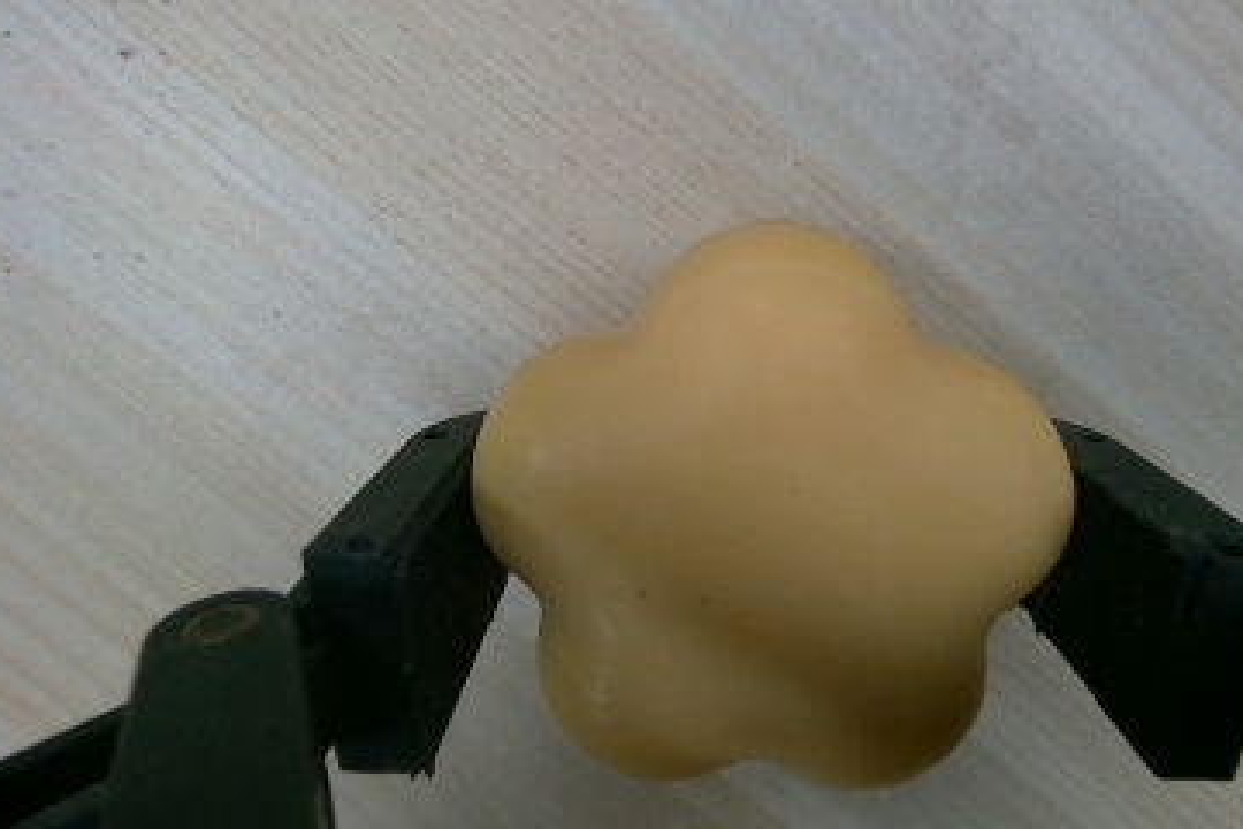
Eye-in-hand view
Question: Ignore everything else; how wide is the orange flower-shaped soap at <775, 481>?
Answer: approx. 5.7 centimeters

